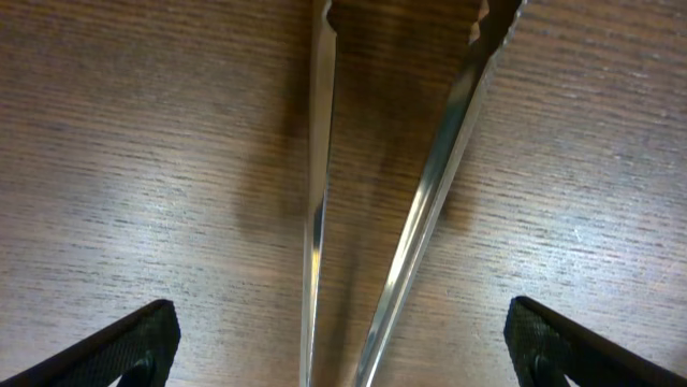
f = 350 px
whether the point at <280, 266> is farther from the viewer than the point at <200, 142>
Yes
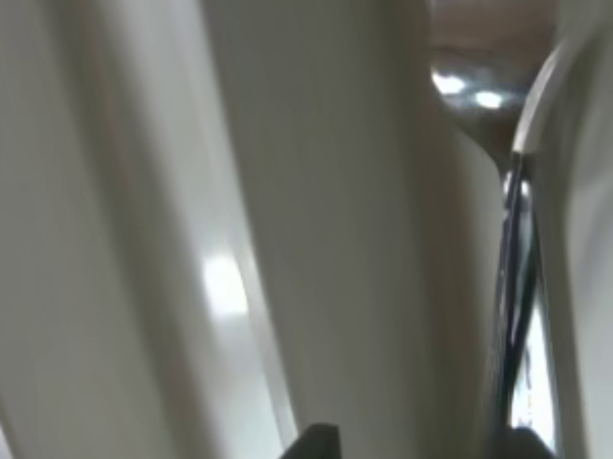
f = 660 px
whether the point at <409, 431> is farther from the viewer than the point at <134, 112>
No
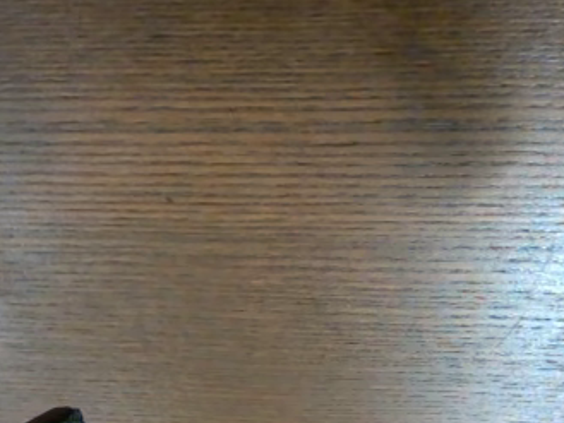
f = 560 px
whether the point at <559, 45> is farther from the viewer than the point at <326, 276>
No
